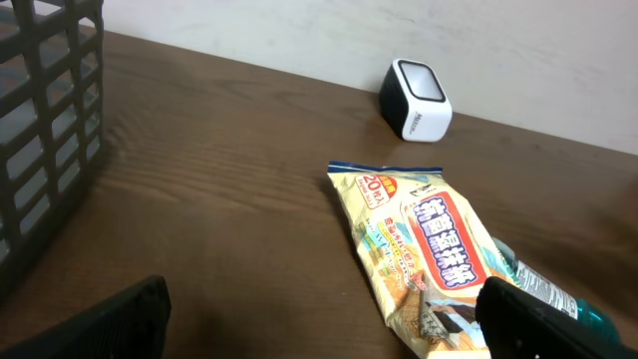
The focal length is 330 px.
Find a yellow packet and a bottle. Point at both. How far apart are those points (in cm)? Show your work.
Yellow packet: at (429, 253), depth ≈ 26.9 cm
Bottle: at (536, 285), depth ≈ 26.7 cm
Difference across the image ≈ 9.4 cm
Depth difference = 26.9 − 26.7 = 0.2 cm
Total distance = √(difference across the image² + depth difference²) = √(9.4² + 0.2²) = 9.4 cm
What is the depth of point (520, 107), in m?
0.666
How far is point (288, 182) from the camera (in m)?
0.354
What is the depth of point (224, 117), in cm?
41.1
